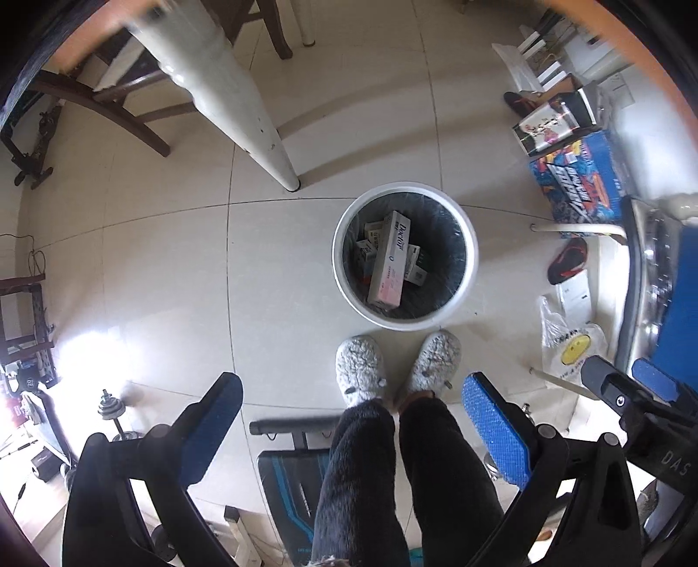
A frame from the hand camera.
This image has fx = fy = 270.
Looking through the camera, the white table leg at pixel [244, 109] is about 244 millimeters away.
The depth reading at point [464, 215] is 409 millimeters.
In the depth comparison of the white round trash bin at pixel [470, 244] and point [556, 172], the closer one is the white round trash bin at pixel [470, 244].
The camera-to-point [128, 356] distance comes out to 703 millimeters.
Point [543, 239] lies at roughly 683 millimeters from the camera.
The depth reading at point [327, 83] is 615 millimeters.
